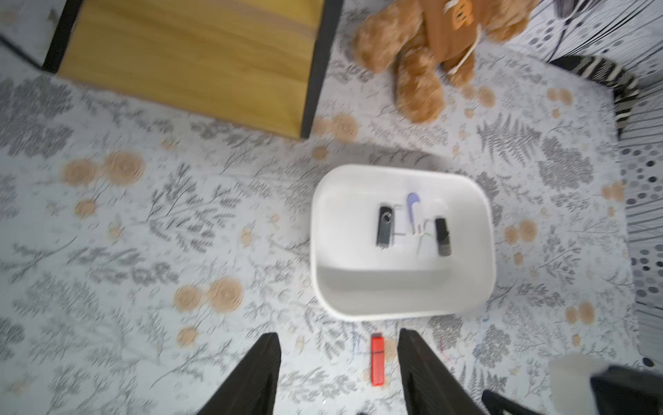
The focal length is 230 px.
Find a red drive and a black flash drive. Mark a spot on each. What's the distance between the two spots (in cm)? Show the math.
Red drive: pixel (378, 340), depth ≈ 32.0 cm
Black flash drive: pixel (385, 221), depth ≈ 34.2 cm
Gap in the image plane ≈ 15.3 cm
Depth gap = 34.2 − 32.0 = 2.2 cm
Total distance = √(gap in the image plane² + depth gap²) = √(15.3² + 2.2²) = 15.5 cm
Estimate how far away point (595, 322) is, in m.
0.439
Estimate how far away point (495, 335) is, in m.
0.377
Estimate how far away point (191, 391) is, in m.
0.261
